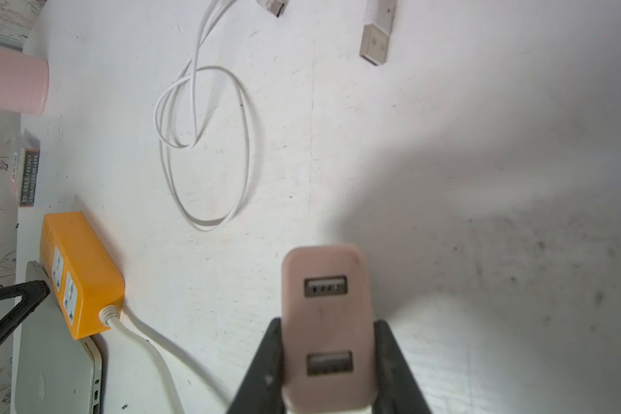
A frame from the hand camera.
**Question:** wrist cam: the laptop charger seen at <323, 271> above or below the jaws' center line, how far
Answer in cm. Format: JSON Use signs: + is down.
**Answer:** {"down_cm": -2.3}

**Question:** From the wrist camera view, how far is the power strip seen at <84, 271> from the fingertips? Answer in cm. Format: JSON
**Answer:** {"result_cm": 27.3}

